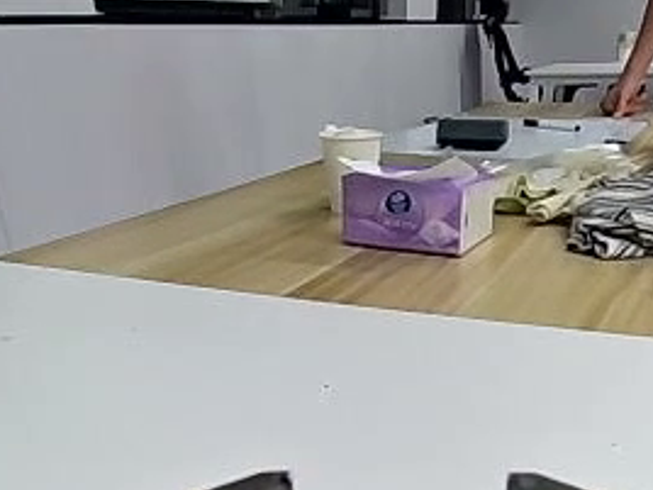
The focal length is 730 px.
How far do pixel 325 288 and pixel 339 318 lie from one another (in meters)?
0.121

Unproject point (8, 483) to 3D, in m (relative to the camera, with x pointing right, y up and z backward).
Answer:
(-0.137, -0.102, -0.313)

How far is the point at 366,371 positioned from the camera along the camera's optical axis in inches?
15.64

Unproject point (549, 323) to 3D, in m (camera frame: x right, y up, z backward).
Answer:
(0.151, -0.052, -0.491)

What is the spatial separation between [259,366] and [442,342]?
0.108 meters

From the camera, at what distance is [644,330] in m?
0.468

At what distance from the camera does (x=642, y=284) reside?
55.1 centimetres

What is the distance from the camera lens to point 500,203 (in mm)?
812

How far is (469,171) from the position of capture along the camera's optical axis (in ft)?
2.215

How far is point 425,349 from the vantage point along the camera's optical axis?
418 millimetres

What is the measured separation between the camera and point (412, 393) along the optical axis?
0.368 meters

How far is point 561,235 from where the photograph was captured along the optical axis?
70.3 cm

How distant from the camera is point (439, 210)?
2.164 ft

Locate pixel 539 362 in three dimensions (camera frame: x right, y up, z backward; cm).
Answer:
(11.7, -6.3, -39.4)
